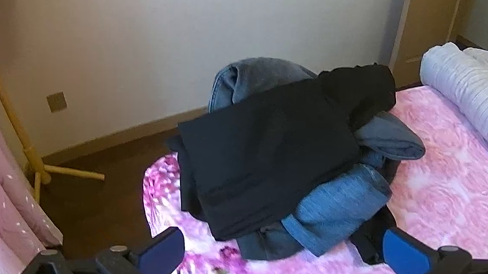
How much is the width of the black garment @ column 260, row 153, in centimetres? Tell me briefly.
Best guess: 19.9cm.

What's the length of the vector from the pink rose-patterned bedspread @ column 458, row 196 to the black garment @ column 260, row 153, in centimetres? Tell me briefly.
About 48.4cm apart.

